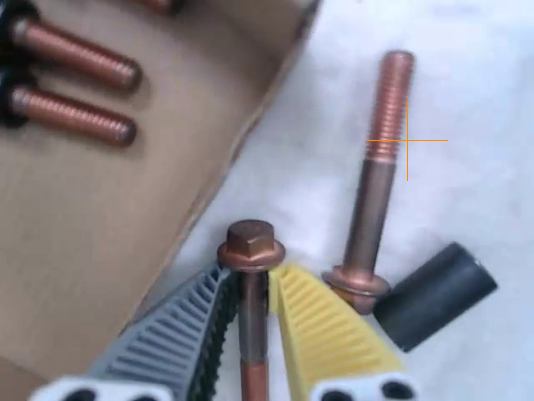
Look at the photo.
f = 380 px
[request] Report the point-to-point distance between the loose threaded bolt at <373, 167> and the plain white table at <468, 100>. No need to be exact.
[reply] I get 4 centimeters.
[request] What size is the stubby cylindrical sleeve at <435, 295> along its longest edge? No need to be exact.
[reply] I'd guess 4 centimeters.
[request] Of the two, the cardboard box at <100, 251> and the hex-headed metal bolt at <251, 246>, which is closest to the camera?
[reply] The hex-headed metal bolt is closer.
